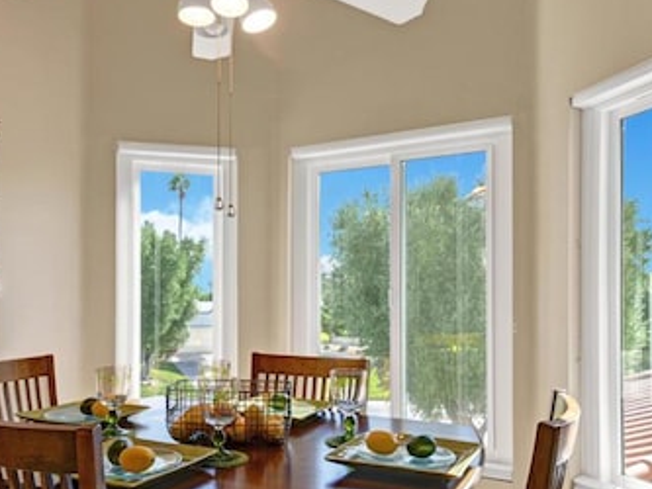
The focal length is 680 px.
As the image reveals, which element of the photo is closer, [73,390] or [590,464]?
[590,464]

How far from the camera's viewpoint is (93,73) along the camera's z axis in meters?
3.14

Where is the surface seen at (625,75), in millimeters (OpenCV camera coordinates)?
(979, -549, 2355)

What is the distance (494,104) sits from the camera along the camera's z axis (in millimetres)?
2903

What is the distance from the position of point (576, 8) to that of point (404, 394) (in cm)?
171

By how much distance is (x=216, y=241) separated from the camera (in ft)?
11.0

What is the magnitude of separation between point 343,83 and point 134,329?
4.98ft

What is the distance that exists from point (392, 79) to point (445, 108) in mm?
298

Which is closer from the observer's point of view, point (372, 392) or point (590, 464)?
point (590, 464)

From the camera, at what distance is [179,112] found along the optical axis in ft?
10.7

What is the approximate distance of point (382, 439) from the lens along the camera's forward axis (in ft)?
5.19

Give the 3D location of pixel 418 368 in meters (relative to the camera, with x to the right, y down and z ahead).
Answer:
(0.41, 0.57, 3.08)

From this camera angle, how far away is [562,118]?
105 inches

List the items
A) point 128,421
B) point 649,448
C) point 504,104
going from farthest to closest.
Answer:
point 504,104 > point 649,448 > point 128,421

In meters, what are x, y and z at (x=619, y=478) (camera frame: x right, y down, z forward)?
(1.05, 0.84, 2.45)

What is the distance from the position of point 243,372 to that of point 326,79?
146 centimetres

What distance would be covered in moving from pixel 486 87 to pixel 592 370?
48.0 inches

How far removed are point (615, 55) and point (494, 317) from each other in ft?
3.59

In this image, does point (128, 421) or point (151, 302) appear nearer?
point (128, 421)

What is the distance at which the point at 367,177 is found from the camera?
330 cm

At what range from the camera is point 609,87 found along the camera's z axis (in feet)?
7.97

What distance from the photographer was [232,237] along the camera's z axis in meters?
3.33

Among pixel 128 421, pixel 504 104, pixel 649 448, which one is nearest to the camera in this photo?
pixel 128 421
